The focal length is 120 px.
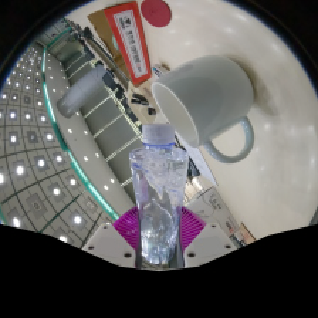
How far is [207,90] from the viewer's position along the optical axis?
3.26 inches

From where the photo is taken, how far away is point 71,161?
117.78 inches

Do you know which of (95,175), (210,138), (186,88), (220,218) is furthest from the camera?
(95,175)

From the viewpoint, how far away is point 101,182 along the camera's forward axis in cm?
389.5

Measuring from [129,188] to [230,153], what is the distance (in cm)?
546.7

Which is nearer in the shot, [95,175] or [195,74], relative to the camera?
[195,74]

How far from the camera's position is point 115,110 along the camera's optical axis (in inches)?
210.25

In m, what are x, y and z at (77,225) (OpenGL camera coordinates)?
(-1.665, -1.347, -1.792)

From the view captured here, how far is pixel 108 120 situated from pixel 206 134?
608.5 centimetres

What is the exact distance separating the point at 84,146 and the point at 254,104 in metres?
5.006

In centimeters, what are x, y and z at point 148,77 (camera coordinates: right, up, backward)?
(-3.9, 27.4, -35.4)

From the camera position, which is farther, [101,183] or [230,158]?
[101,183]

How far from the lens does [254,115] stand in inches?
4.78

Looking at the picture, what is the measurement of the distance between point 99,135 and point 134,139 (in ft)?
5.737

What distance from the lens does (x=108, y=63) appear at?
152.0cm

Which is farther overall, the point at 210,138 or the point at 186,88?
the point at 210,138

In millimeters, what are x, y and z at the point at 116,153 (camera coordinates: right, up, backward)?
(-1921, 195, -5363)

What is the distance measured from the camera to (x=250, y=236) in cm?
34.4

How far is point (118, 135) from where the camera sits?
5.354 metres

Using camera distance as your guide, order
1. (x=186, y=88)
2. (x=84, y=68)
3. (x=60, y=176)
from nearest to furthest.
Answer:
(x=186, y=88) < (x=60, y=176) < (x=84, y=68)

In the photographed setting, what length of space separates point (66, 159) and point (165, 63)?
364.2 centimetres

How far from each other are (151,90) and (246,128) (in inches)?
16.47

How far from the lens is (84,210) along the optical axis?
2.321m
